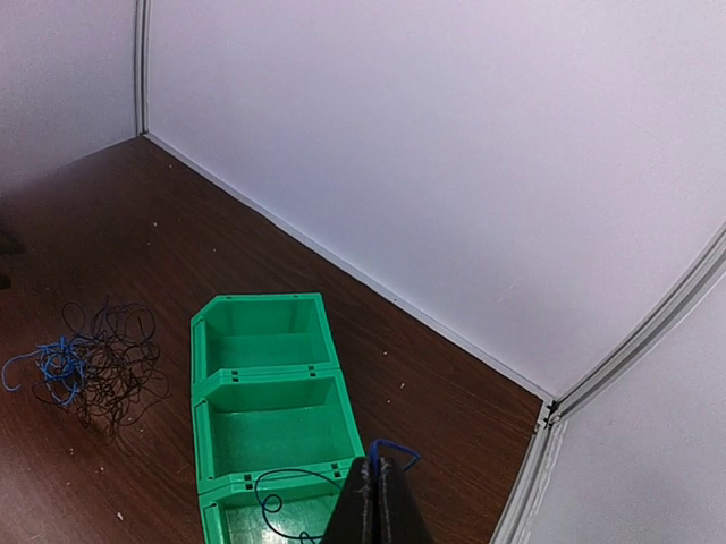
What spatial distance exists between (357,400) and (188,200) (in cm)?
51.8

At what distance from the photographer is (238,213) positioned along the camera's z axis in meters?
0.722

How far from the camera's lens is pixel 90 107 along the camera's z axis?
28.21 inches

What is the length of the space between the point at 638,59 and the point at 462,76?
0.226 meters

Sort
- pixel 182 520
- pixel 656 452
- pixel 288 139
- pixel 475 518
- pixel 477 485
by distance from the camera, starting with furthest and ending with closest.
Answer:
pixel 288 139
pixel 477 485
pixel 475 518
pixel 182 520
pixel 656 452

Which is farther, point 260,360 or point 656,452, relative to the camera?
point 260,360

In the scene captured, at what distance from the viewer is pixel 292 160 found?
26.25 inches

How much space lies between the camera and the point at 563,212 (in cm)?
45.9

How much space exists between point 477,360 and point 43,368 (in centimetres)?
66.3

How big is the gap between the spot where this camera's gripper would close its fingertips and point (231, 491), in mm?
297

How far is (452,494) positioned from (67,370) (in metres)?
0.538

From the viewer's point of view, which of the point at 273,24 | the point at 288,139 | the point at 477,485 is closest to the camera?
the point at 477,485

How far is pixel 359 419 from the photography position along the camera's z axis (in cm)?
48.3

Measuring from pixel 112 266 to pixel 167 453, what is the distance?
336 mm

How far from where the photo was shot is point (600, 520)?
0.990 ft

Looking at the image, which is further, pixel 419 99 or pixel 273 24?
pixel 273 24

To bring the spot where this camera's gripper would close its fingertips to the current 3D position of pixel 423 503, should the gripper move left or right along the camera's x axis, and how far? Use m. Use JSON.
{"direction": "right", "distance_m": 0.067}

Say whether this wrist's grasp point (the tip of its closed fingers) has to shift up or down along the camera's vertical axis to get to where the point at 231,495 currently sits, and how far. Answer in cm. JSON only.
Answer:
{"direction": "down", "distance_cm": 16.3}

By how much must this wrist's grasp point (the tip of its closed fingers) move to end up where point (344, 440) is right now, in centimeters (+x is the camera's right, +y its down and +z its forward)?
(-2.9, 13.6, 30.9)

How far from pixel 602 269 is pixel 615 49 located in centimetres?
28.8

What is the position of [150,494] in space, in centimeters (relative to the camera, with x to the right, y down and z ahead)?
(-24.6, 25.4, 33.4)

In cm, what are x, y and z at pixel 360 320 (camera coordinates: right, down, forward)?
(-1.3, 8.0, 61.1)

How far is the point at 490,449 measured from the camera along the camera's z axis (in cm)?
49.4

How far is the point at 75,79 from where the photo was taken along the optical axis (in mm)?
638

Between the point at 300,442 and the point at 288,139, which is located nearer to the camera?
the point at 300,442

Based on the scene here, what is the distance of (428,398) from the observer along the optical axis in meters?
0.534

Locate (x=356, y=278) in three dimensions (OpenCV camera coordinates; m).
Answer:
(-0.021, 0.015, 0.677)
